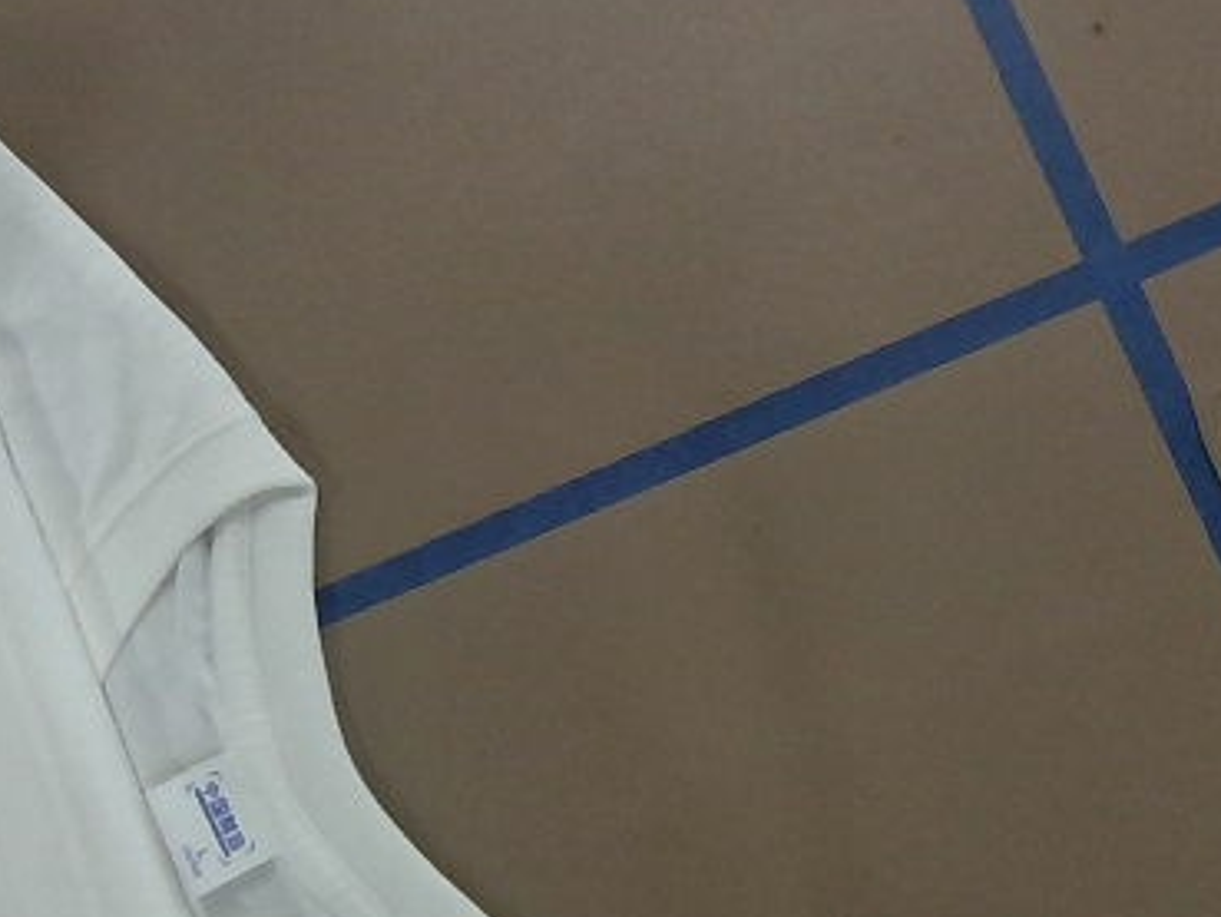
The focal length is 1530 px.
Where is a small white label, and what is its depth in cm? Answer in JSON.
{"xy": [206, 819], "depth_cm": 39.0}
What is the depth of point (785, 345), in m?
0.382
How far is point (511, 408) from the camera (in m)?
0.391
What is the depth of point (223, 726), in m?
0.392
